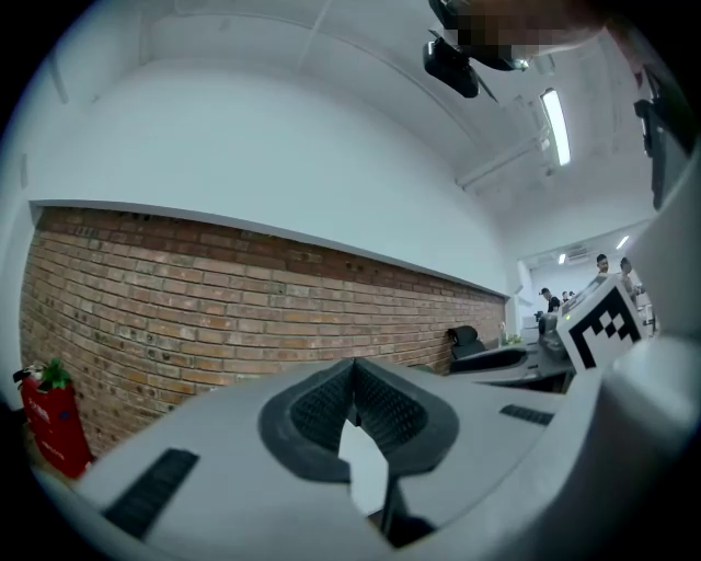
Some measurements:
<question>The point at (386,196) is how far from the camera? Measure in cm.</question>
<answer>About 95.7 cm.</answer>
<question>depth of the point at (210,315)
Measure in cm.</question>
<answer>About 53.9 cm.</answer>
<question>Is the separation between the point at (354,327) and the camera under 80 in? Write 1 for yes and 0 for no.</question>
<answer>1</answer>
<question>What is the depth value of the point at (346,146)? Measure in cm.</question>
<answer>About 89.0 cm.</answer>
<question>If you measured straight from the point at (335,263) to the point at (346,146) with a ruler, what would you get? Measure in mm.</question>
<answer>About 773 mm.</answer>
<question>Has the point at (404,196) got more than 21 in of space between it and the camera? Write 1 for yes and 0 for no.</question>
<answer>1</answer>
